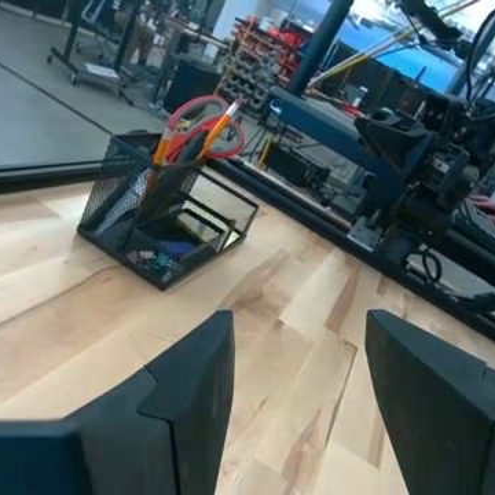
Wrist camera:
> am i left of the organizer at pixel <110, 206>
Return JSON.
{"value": false}
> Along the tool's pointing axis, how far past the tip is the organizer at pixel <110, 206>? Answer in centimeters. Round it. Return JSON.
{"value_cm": 29}
